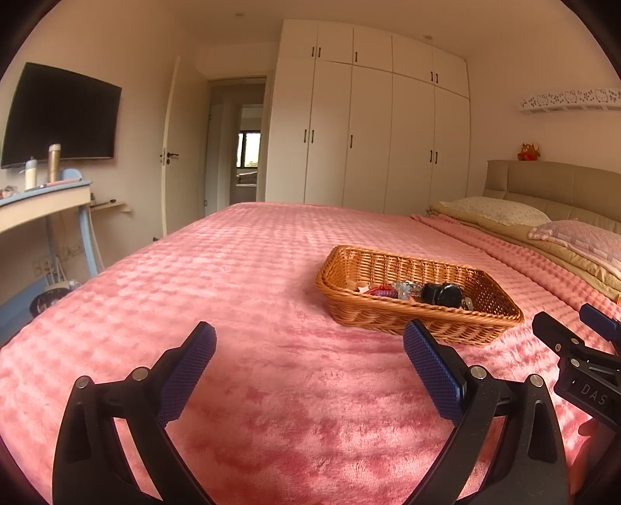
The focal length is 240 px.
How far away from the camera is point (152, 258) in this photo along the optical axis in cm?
43.4

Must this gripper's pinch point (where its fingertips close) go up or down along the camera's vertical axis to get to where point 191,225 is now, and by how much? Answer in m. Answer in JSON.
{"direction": "up", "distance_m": 0.144}

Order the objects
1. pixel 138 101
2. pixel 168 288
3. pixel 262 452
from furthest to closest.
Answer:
pixel 138 101
pixel 168 288
pixel 262 452

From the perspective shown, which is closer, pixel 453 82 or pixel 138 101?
pixel 138 101

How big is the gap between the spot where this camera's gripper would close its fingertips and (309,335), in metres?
0.148

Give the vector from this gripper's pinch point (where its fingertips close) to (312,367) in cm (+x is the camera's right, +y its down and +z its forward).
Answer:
(0.2, 7.3, 8.6)

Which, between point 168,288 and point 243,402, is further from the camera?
point 168,288

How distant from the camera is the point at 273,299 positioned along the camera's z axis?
33.6 cm

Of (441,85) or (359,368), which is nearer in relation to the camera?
(359,368)

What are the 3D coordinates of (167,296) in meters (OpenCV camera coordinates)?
(-0.210, 0.059, 0.301)

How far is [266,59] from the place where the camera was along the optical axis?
6.663ft

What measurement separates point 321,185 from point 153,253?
180.0 centimetres

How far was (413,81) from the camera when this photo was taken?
174.5 cm

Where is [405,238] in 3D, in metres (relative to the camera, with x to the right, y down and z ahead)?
(0.335, -0.064, 0.796)

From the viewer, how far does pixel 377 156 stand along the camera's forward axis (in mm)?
2007

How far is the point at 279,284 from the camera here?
1.266 feet

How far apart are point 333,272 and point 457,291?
0.599 feet

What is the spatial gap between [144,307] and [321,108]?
84.35 inches

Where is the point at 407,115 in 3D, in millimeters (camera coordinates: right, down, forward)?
(937, -1360, 1872)

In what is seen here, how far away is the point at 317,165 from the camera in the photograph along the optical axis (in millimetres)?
2024

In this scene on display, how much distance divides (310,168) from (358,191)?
0.486 meters

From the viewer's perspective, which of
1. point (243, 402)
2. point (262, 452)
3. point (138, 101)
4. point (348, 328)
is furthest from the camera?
point (138, 101)

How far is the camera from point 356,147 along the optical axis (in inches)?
77.92

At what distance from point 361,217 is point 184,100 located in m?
2.184

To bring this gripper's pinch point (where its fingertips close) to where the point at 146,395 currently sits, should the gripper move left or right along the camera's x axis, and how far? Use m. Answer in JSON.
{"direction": "left", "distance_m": 0.051}

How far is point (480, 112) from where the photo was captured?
1.649 m

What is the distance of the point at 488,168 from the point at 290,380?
216.3cm
